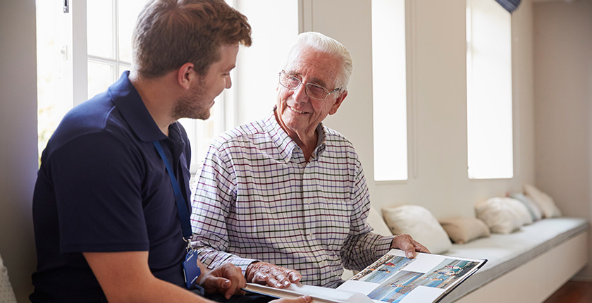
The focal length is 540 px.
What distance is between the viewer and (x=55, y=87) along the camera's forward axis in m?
1.93

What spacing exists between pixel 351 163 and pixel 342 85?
0.96ft

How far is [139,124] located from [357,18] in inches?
94.3

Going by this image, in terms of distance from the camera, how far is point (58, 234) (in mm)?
1208

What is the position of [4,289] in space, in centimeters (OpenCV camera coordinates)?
(-68, 32, 127)

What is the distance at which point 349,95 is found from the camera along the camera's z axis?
3.33m

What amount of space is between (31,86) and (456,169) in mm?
4005

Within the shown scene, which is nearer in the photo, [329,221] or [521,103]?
[329,221]

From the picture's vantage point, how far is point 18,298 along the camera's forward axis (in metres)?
1.39

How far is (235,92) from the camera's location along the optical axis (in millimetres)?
2977

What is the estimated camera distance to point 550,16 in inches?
270

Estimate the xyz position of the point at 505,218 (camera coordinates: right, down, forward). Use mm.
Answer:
(1949, 626, 5051)

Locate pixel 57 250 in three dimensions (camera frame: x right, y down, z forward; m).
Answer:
(-0.53, 0.22, 1.20)

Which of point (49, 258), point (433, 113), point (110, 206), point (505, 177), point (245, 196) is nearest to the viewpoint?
point (110, 206)

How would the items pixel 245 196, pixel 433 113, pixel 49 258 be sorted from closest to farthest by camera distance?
pixel 49 258 < pixel 245 196 < pixel 433 113

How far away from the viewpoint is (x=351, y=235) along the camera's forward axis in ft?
6.79

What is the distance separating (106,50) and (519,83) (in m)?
5.46

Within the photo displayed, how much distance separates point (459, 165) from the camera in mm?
4859

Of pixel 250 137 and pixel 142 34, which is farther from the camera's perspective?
pixel 250 137

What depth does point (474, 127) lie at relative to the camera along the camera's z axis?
623cm

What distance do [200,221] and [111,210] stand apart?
670 millimetres

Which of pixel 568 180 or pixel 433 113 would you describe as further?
pixel 568 180

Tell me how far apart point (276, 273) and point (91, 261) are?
0.56 m
